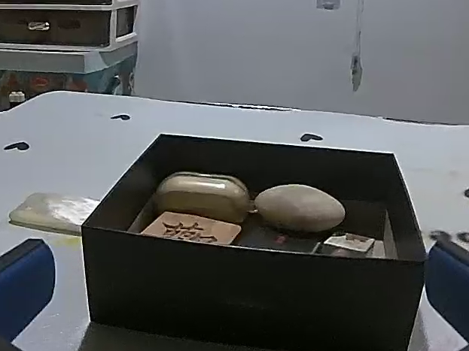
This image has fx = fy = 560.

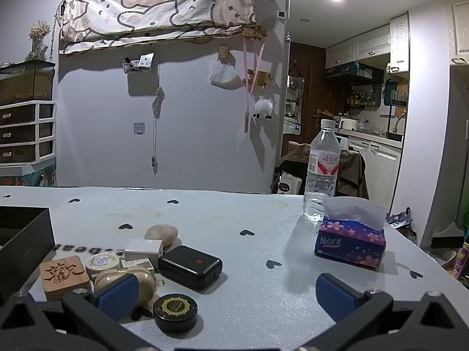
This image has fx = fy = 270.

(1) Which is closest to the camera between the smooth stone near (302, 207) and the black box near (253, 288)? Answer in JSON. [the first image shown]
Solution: {"estimate": "black box"}
